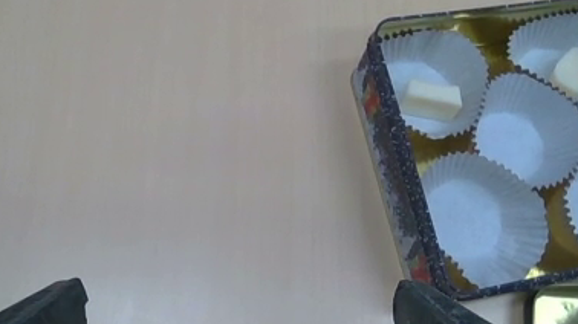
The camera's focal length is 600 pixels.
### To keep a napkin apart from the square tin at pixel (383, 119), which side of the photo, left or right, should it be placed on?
left

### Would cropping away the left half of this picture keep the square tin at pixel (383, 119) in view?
yes

